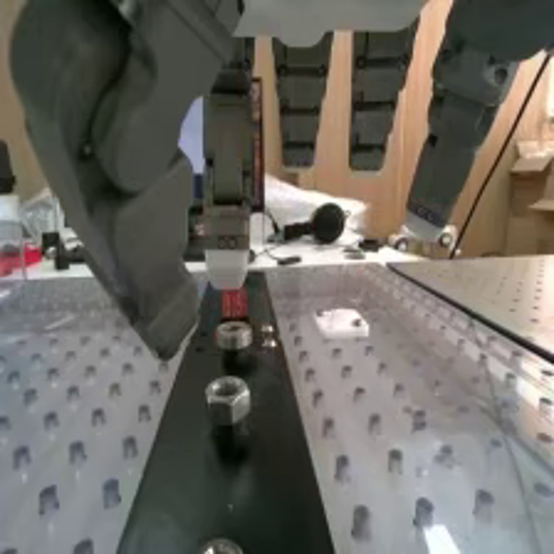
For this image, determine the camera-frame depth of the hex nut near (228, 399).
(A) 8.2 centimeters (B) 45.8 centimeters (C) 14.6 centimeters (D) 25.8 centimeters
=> (C) 14.6 centimeters
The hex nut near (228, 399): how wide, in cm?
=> 1.8 centimeters
